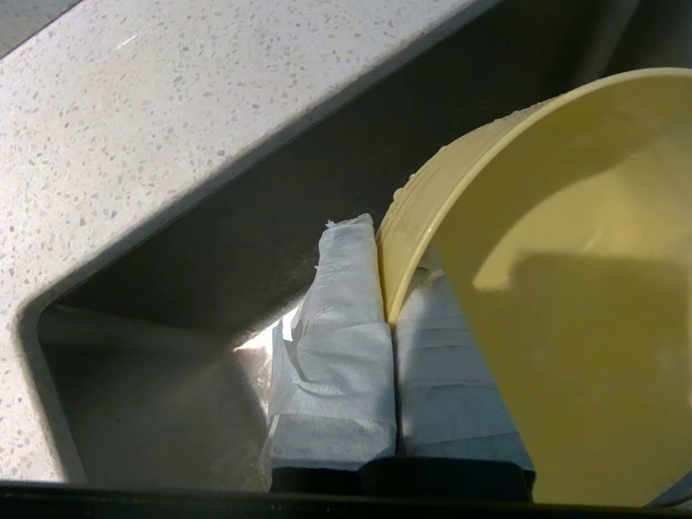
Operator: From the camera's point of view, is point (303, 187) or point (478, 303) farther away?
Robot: Point (303, 187).
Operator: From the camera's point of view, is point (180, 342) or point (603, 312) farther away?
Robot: Point (180, 342).
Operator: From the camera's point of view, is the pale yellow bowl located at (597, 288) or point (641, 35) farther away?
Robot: Point (641, 35).
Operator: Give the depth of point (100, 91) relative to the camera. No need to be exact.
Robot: About 253 millimetres.
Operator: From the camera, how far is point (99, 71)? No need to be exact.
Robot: About 256 millimetres.
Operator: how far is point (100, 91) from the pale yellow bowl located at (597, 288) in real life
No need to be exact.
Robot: About 265 millimetres.
